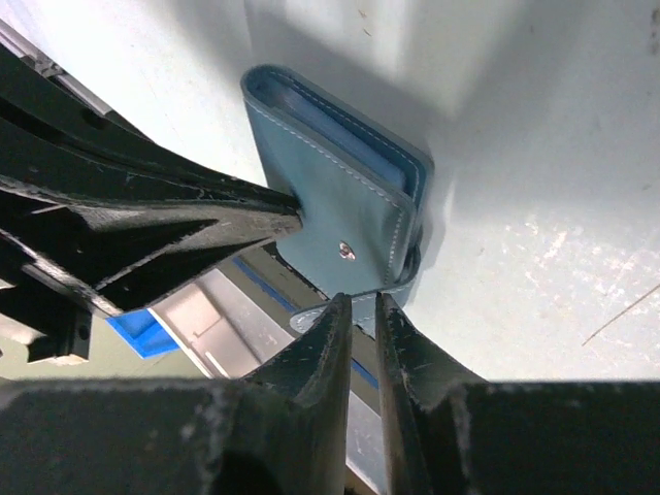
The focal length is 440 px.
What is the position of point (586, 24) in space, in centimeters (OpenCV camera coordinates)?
(4.7, -4.1, 7.7)

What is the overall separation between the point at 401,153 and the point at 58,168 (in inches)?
3.92

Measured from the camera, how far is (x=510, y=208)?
0.390ft

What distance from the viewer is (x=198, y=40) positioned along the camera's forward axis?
18.8 centimetres

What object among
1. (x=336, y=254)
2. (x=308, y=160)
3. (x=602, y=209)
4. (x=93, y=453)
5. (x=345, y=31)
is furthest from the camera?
(x=336, y=254)

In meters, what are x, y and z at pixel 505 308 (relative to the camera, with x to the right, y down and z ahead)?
(0.061, 0.021, 0.148)

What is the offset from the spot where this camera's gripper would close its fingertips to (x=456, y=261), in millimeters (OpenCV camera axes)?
(33, -13, 4)

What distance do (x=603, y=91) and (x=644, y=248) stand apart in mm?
38

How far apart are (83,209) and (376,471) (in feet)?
1.64

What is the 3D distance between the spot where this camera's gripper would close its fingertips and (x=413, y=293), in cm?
4.8

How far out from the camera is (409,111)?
0.408 ft

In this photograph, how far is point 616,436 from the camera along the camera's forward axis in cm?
3.0

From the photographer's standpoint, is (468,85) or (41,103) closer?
(468,85)

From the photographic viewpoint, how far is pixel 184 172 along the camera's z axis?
0.535 ft

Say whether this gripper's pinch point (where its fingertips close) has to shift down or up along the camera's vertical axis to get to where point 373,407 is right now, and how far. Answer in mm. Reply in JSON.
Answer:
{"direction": "down", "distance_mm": 106}

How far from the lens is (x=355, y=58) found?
0.13 m

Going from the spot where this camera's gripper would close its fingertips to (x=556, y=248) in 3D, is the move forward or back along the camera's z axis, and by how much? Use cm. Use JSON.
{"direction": "back", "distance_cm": 3.4}

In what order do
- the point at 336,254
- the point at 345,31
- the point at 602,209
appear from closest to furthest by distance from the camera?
1. the point at 602,209
2. the point at 345,31
3. the point at 336,254

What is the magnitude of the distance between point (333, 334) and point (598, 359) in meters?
0.09

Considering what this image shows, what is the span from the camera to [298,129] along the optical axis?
0.14 meters

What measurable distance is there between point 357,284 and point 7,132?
0.404 feet

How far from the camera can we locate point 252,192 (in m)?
0.18

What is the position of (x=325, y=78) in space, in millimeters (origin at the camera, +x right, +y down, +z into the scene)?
(-1, -54, 143)

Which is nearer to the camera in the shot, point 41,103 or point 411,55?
point 411,55

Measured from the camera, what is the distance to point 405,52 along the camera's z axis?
112 millimetres

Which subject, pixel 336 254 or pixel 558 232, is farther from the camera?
pixel 336 254

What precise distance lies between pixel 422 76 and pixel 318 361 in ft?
0.25
